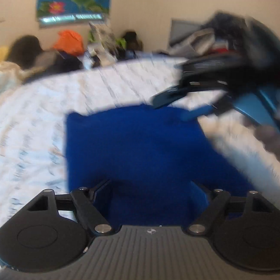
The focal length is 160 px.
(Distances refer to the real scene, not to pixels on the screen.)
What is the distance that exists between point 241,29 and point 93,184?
2.046m

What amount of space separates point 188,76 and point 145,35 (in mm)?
2821

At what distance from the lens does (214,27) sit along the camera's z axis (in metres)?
1.283

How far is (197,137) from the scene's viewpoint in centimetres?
21.8

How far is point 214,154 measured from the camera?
0.191m

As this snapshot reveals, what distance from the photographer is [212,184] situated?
0.163m

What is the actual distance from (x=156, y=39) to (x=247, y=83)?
105.53 inches

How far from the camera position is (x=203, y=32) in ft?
4.305

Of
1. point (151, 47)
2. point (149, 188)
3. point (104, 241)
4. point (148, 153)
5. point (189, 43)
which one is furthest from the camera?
point (151, 47)

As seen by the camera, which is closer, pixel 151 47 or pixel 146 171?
pixel 146 171

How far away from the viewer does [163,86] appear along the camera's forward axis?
473mm

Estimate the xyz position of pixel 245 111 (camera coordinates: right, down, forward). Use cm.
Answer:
(10.2, -2.9, 13.0)

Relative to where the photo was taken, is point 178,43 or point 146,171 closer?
point 146,171

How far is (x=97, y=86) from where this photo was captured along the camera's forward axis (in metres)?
0.461

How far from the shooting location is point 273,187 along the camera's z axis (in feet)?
0.589

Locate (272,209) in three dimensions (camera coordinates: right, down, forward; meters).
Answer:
(0.072, 0.038, 0.059)

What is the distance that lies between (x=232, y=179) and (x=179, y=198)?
2.81 inches
